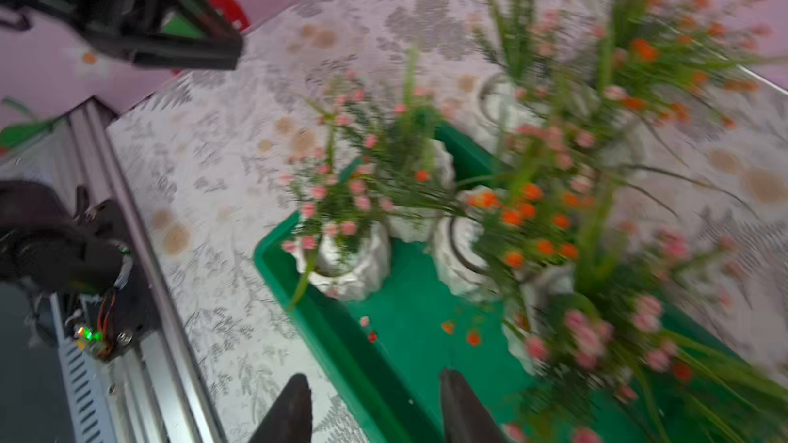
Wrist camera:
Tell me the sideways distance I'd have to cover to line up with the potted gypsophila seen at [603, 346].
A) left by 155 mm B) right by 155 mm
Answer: B
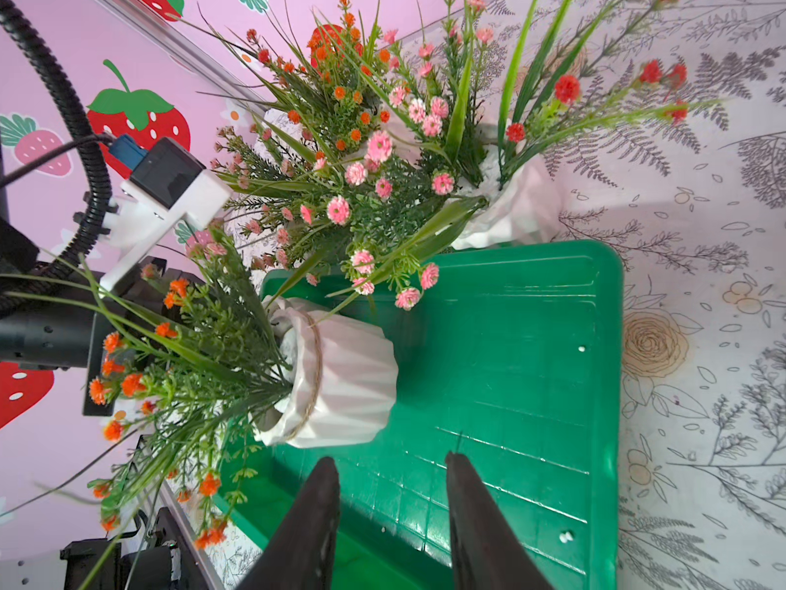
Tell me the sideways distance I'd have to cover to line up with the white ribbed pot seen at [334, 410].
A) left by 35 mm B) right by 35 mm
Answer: A
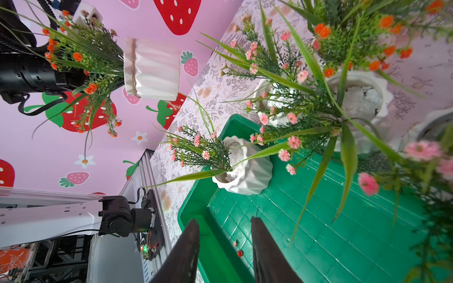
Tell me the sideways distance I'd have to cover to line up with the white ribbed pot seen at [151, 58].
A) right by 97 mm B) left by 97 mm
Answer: B
